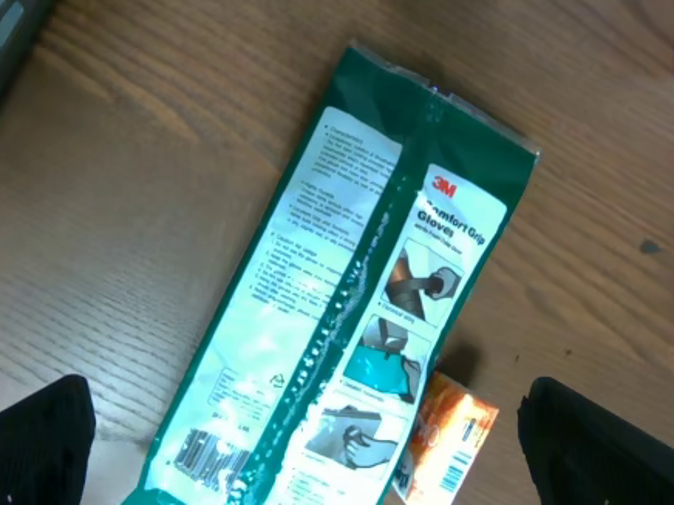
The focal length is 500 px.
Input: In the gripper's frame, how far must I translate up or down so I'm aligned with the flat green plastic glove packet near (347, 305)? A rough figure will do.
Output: 9 centimeters down
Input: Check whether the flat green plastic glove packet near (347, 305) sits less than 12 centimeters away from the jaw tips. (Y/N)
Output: N
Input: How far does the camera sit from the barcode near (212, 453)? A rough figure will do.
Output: roughly 28 centimeters
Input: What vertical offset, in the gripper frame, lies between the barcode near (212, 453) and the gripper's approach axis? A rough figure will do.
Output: 16 centimeters down
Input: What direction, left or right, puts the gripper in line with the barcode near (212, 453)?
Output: left
